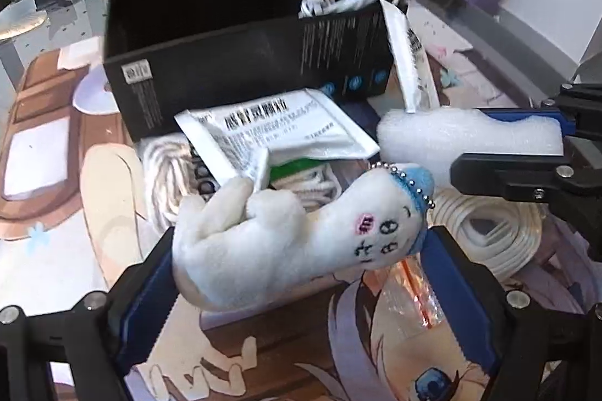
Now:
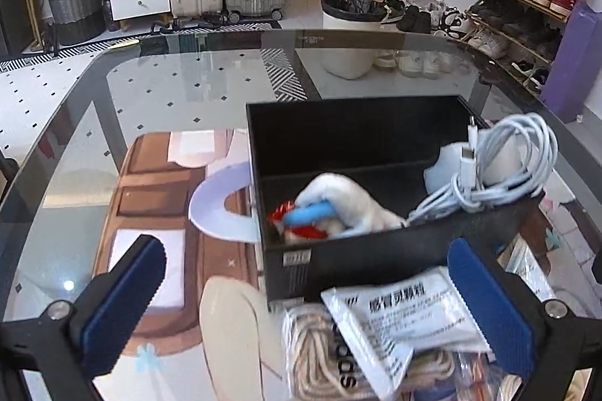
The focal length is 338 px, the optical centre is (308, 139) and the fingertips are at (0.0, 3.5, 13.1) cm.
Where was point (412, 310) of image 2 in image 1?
[274, 125]
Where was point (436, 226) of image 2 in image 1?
[281, 31]
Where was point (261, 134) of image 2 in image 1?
[124, 11]
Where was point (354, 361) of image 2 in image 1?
[213, 179]
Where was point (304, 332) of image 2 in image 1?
[160, 158]
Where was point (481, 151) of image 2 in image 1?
out of view
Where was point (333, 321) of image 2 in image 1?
[190, 144]
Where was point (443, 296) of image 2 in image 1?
[308, 109]
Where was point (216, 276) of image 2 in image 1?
[95, 145]
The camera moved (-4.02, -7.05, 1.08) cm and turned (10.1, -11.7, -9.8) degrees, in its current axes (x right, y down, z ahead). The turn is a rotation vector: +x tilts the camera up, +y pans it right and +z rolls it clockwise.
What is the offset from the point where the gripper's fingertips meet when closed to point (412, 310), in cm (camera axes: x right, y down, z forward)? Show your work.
In image 1: (274, 125)
Lens distortion: too large to triangulate
Depth ≈ 16.2 cm
Right of the camera ≈ 5.7 cm
Down from the camera ≈ 9.4 cm
From the fingertips = (right, down, depth) - fingertips = (5.7, 9.4, 16.2) - (0.0, 3.5, 13.1) = (5.7, 5.9, 3.1) cm
Between the fingers? no
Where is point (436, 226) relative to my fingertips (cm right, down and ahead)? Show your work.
In image 1: (281, 31)
Lens distortion: too large to triangulate
Depth ≈ 15.9 cm
Right of the camera ≈ 6.5 cm
Down from the camera ≈ 4.4 cm
From the fingertips = (right, down, depth) - fingertips = (6.5, 4.4, 15.9) - (0.0, 3.5, 13.1) = (6.5, 0.9, 2.8) cm
Between the fingers? no
